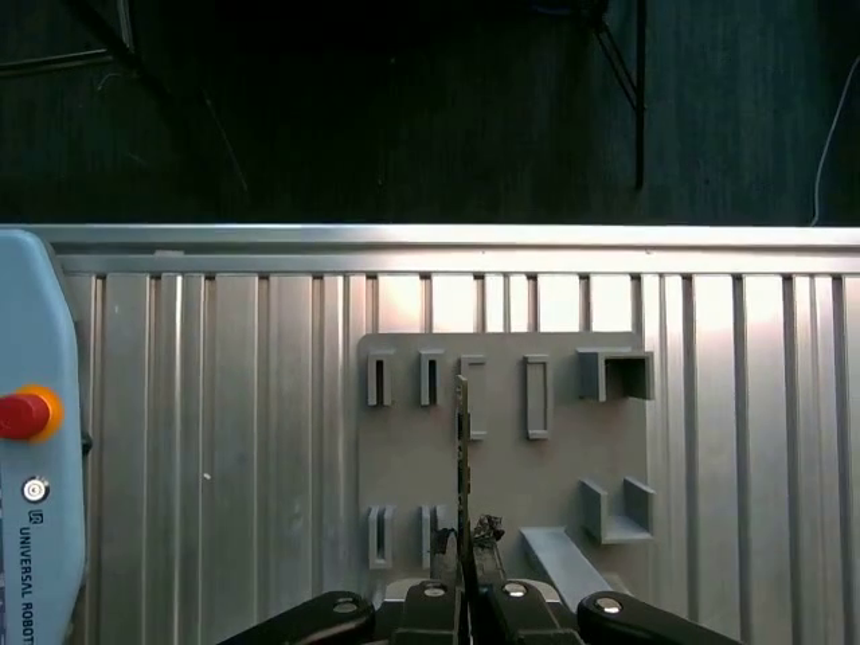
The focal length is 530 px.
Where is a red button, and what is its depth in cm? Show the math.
Pixel: (24, 413)
Edges: (25, 394), (25, 440)
Size in pixels = 440 - 394 = 46 px
True size ≈ 2.9 cm
Distance from the camera = focal length * true size / size in pixels = 530 * 2.9 / 46 = 33.4 cm
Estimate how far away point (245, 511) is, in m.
0.383
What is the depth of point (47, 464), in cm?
34.5
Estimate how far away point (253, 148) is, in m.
1.238
